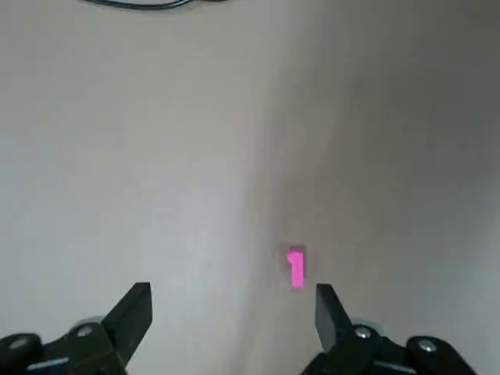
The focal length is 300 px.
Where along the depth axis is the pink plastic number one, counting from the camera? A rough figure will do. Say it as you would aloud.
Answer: three hundred ten millimetres
